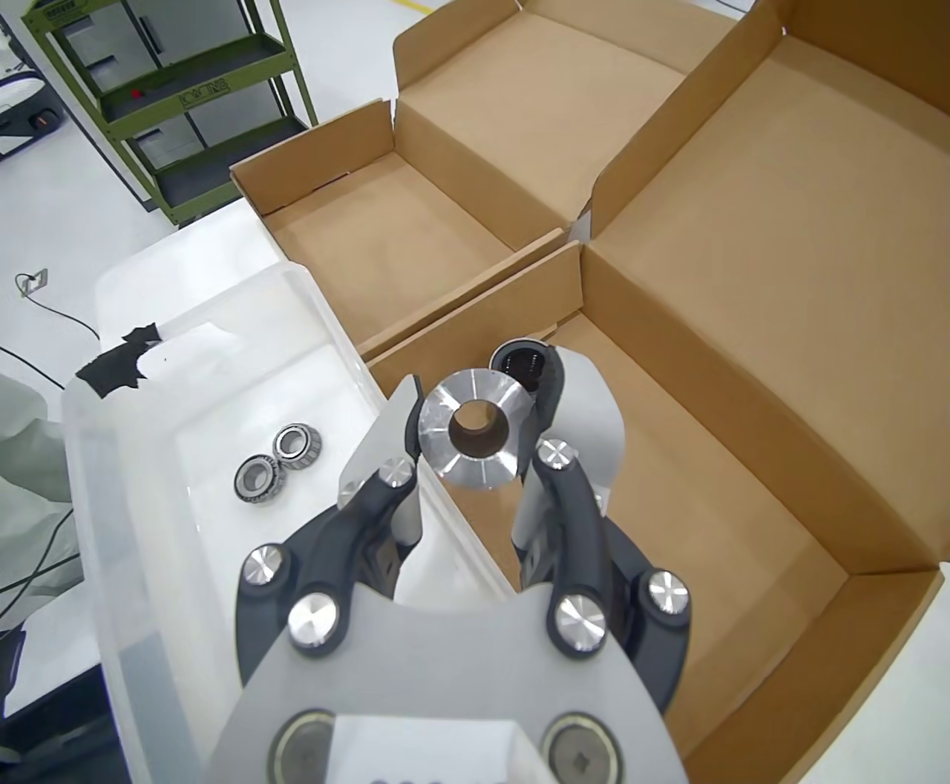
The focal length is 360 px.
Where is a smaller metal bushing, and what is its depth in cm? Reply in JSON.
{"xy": [298, 445], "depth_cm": 29.8}
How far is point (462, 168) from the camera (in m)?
0.384
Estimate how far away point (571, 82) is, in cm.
35.8
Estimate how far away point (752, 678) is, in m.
0.201
